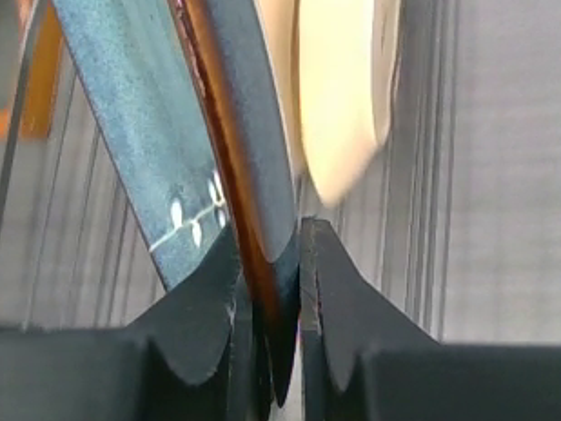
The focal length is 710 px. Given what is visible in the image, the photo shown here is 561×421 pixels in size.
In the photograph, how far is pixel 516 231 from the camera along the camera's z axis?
0.45 metres

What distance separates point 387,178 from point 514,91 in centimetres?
10.3

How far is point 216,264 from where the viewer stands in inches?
4.53

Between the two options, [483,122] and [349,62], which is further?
[483,122]

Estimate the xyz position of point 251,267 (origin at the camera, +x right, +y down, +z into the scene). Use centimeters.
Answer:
(-0.4, 0.8, 10.9)

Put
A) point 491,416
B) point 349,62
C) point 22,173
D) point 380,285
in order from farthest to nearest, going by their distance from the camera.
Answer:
point 22,173 > point 380,285 > point 349,62 > point 491,416

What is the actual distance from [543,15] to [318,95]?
0.25 metres

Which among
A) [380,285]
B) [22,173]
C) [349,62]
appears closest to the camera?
[349,62]

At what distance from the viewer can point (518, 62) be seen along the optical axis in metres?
0.47

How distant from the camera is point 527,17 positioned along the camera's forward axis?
0.47 metres

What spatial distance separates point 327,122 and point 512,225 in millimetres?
194

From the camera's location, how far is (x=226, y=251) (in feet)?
0.40

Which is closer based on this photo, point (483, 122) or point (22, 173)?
point (483, 122)

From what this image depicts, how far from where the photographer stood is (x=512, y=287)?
1.460ft

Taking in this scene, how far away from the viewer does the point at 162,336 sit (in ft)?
0.28

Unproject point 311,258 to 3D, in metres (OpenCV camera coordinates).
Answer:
(0.005, 0.008, 0.119)

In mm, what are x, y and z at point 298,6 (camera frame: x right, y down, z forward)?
(8, -88, 299)

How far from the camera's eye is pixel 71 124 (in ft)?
1.78

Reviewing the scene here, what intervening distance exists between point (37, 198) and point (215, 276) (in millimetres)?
460

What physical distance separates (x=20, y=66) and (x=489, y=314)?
0.38m

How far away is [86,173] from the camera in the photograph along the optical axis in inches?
20.90

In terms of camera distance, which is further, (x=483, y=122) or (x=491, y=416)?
(x=483, y=122)

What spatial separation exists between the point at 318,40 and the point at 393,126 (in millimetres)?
193
